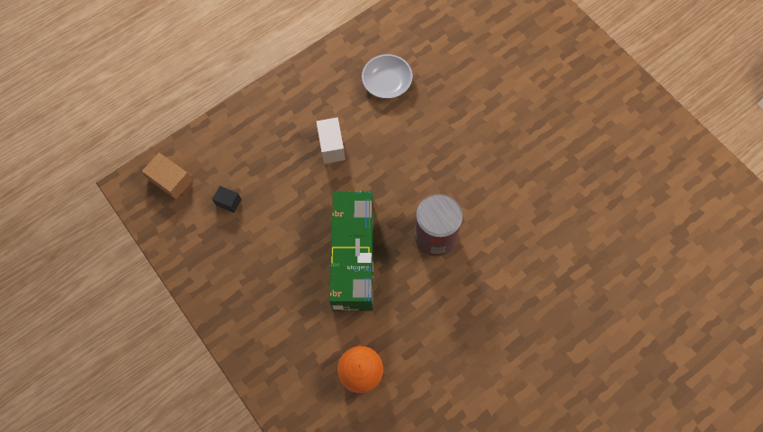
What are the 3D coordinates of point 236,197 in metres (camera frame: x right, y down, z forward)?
(-0.254, -0.032, 1.226)

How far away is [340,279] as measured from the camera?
1.129 metres

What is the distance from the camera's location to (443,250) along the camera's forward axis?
1.182m

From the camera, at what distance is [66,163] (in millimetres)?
2230

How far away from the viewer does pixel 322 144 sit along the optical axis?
48.72 inches

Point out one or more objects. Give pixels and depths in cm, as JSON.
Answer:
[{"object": "box", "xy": [167, 175], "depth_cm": 123.4}]

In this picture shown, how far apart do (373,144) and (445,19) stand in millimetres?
307

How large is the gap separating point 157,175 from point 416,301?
1.655ft

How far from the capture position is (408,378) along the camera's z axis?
1139 millimetres

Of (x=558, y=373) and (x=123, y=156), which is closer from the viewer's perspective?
(x=558, y=373)

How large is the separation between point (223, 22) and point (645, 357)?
1.830 meters

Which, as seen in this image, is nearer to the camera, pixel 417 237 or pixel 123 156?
pixel 417 237

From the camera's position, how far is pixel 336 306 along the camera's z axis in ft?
3.767

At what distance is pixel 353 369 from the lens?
1081 mm

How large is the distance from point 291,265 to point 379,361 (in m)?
0.235

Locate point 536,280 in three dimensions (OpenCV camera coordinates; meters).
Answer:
(0.264, 0.110, 1.193)

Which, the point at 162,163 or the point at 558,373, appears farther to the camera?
the point at 162,163

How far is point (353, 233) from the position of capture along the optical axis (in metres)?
1.156
